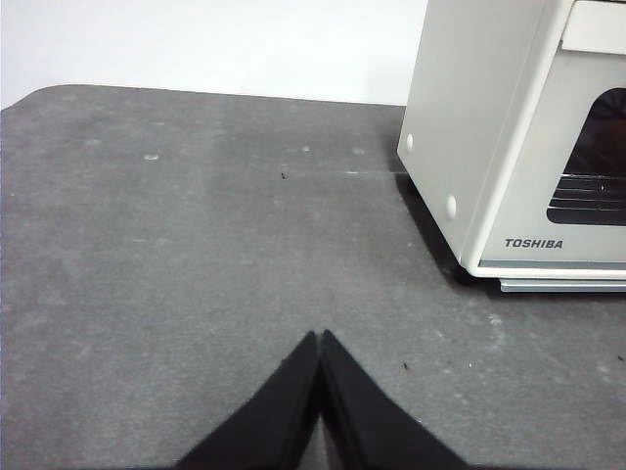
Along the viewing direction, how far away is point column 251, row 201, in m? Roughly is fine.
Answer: Approximately 0.43 meters
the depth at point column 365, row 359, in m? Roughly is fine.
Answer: Approximately 0.27 meters
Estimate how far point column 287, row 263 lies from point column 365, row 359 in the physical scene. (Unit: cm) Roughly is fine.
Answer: Approximately 11 centimeters
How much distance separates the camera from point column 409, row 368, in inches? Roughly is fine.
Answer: Approximately 11 inches
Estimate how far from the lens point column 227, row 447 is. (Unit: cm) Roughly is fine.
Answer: Approximately 7 centimeters
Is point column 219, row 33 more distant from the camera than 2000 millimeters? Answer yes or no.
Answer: No
